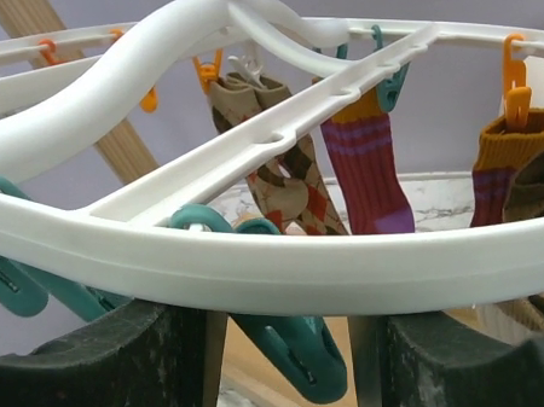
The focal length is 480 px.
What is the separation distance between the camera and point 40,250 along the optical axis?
0.361 ft

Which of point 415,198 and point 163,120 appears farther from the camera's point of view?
point 163,120

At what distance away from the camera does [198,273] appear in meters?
0.096

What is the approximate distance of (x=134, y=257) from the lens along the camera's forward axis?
9.9 cm

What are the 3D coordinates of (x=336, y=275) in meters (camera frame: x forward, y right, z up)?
(0.090, 0.012, -0.014)

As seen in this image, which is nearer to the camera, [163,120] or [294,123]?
[294,123]

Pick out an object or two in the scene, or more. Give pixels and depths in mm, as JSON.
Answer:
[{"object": "teal clip", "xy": [299, 344], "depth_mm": 114}]

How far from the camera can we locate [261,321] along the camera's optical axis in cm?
10.8

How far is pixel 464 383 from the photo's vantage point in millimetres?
42

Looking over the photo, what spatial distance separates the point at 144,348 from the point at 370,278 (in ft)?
0.138

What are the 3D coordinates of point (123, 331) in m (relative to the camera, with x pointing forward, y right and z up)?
(0.084, -0.026, -0.022)

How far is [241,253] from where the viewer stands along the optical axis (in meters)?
0.093

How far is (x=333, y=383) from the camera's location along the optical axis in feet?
0.397

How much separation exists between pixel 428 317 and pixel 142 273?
58 millimetres

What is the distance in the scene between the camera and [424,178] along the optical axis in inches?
31.33

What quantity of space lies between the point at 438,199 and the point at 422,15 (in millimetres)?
292

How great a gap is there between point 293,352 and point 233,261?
0.036 m

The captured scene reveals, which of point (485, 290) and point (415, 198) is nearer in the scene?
point (485, 290)
